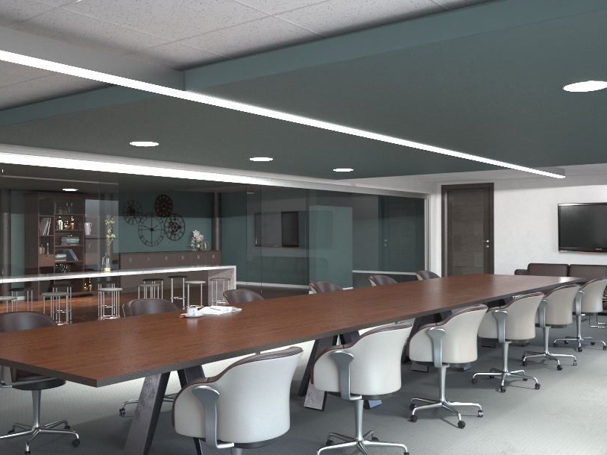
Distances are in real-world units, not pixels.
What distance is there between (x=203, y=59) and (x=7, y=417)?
2.76 m

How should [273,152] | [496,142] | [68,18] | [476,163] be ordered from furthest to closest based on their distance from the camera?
[476,163]
[273,152]
[496,142]
[68,18]

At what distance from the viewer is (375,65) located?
3145mm

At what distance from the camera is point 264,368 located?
2.60m

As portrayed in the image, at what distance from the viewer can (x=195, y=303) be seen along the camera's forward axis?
11.6m

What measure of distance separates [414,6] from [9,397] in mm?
4107

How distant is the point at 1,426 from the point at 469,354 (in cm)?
305

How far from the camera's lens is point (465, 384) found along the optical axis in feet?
17.7

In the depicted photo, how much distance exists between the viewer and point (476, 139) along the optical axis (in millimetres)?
5706

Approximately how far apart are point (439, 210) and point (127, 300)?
6.13 m

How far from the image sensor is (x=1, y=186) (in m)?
5.93

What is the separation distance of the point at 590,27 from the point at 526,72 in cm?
73

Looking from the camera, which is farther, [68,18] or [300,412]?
[300,412]

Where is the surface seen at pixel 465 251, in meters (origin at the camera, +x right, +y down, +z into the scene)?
(3.05, 0.46, 12.49)

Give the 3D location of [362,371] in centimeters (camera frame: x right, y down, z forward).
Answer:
(31, 74, 341)

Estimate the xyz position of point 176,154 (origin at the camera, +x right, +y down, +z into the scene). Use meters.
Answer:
(-1.28, -0.74, 6.63)

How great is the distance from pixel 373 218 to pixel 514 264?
284 cm

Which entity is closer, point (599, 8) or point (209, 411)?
point (599, 8)

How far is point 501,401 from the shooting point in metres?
4.85

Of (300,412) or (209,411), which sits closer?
(209,411)

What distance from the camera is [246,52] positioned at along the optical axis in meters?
3.50

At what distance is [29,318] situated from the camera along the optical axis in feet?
13.2

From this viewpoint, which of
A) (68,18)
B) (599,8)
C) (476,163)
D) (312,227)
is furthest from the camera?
(312,227)
